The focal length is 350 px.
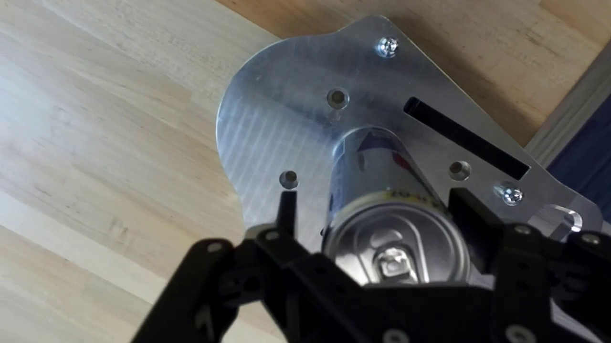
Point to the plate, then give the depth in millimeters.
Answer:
(267, 123), 260 millimeters

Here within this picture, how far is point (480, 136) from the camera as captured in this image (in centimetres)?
24.8

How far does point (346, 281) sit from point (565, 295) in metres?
0.080

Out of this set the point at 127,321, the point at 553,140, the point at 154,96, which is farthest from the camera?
the point at 553,140

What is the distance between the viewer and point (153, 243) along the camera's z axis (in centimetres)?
31.9

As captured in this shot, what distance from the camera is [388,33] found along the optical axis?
0.234 metres

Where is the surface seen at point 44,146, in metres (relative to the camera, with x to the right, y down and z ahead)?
(-0.227, -0.022, 0.302)

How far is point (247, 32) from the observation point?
10.13 inches

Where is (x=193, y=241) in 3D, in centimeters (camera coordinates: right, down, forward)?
(-10.3, 6.2, 31.4)

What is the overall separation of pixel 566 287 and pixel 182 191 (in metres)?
0.269

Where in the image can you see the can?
(382,172)

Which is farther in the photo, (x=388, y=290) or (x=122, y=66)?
(x=122, y=66)

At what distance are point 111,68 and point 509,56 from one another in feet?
0.972

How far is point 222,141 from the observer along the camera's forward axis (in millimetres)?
266

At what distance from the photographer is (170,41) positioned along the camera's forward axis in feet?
0.870

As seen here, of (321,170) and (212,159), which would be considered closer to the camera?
(321,170)

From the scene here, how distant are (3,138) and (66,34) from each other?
11.4 cm

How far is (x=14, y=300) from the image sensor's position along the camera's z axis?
356 millimetres

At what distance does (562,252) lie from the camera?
11.6 cm
